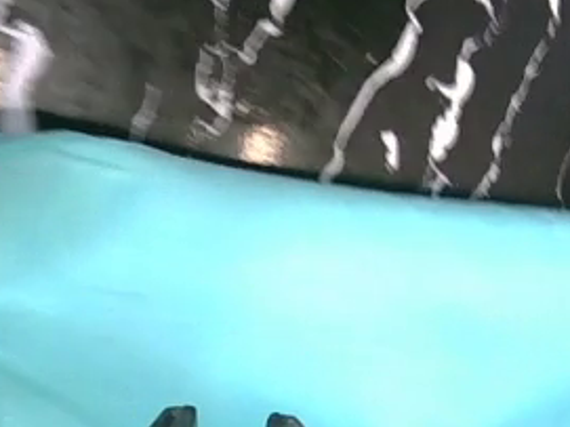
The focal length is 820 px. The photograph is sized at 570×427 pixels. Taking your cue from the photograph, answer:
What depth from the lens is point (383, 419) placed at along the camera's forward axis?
0.279m

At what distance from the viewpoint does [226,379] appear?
23.7 cm

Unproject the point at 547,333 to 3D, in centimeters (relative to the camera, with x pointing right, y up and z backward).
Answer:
(9.9, -4.6, -31.2)

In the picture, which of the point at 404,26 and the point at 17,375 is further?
the point at 404,26

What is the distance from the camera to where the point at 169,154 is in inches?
8.15

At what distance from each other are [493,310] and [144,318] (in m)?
0.135

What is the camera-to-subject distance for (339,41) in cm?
22.6

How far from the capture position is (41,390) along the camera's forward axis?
0.200 metres

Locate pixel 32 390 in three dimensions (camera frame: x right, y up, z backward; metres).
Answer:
(-0.063, -0.044, -0.199)

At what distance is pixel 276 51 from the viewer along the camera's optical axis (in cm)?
21.7

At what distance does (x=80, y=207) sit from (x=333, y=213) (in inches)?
3.09

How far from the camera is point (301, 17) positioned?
218 mm

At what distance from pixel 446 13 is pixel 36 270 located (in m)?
0.134

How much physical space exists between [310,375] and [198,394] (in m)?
0.040

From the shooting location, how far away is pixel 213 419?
238 mm

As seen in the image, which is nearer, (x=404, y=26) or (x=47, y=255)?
(x=47, y=255)

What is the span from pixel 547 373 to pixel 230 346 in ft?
0.484

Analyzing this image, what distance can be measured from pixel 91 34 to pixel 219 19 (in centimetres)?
3.3

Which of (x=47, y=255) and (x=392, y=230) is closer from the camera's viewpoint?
(x=47, y=255)

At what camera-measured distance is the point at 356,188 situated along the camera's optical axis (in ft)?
0.805

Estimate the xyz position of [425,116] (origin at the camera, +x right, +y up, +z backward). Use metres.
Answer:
(0.041, 0.028, -0.250)
